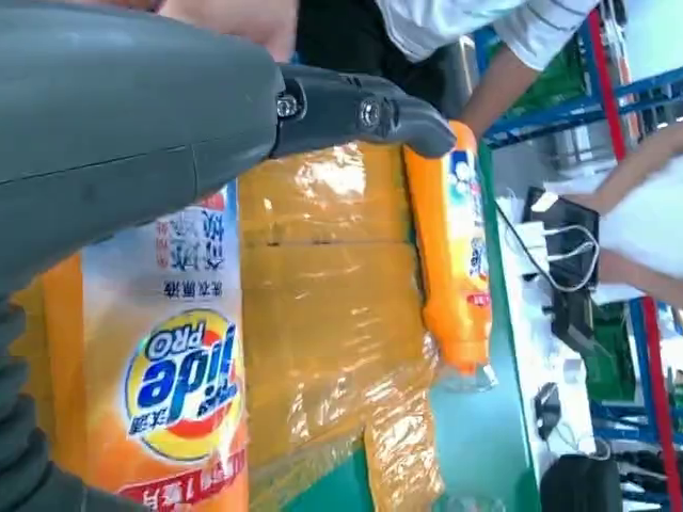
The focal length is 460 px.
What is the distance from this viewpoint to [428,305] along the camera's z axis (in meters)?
0.511

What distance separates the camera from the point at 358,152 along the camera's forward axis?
1.563 ft

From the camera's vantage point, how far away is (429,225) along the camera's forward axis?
1.629 feet

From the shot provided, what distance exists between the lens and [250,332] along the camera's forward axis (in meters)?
0.328

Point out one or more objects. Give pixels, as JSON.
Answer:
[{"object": "bottle", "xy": [160, 395]}, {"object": "yellow sheet", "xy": [336, 309]}]
